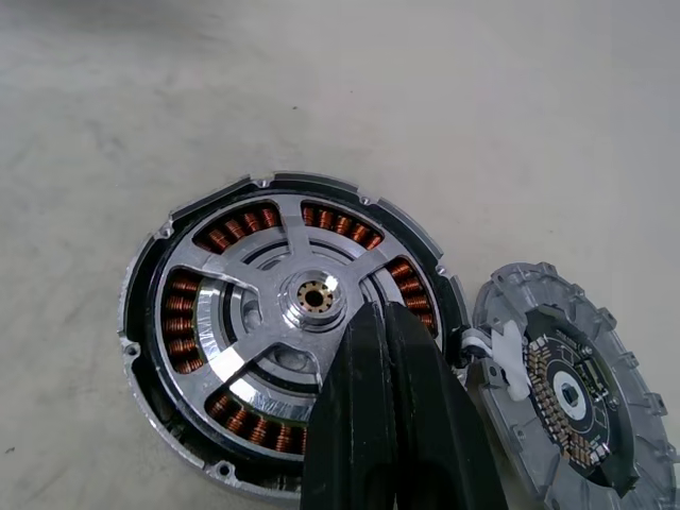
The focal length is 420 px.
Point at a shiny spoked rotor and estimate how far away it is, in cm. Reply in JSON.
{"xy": [244, 292], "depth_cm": 10.3}
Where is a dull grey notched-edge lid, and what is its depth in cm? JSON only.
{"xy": [527, 294], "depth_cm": 12.9}
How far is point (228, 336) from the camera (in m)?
0.102
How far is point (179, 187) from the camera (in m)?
0.145
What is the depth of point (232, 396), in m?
0.096
